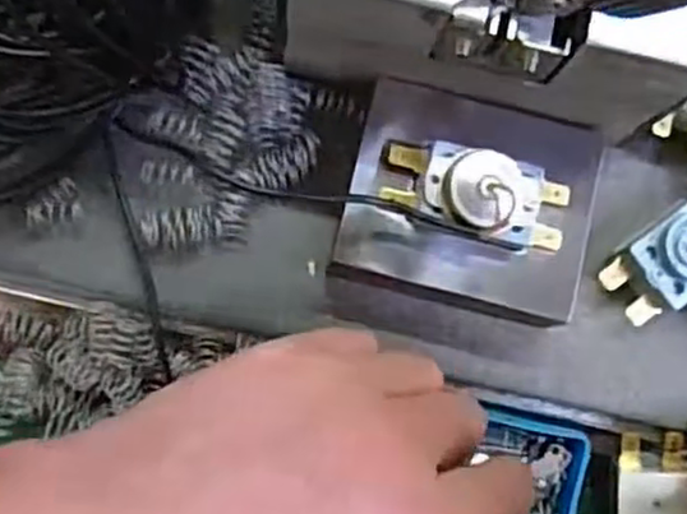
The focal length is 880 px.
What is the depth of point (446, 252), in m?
0.287
